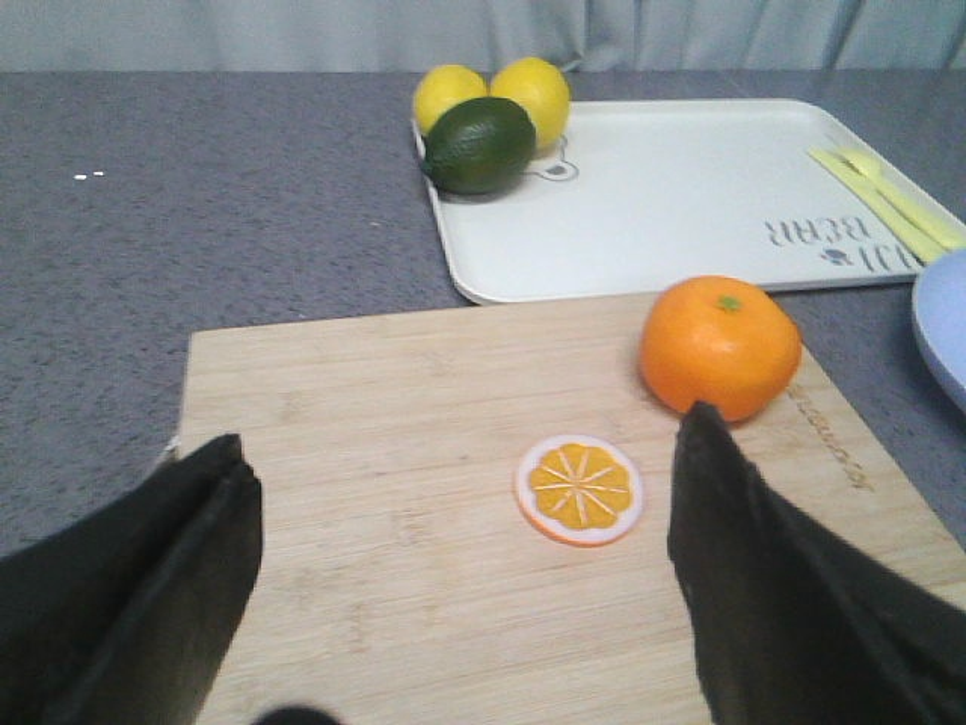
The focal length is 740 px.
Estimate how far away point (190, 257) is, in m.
0.458
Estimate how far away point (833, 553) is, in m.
0.080
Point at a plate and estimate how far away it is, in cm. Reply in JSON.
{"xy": [941, 286], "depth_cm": 45.6}
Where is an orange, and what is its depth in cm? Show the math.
Position in the image: (719, 346)
Endpoints: (643, 333), (799, 361)
Apparent size = √((799 - 643)² + (361 - 333)²) = 158 px
Actual size ≈ 7.2 cm
Distance from the camera = focal length × actual size / apparent size = 740 × 7.2 / 158 = 33.7 cm
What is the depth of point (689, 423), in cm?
11.0
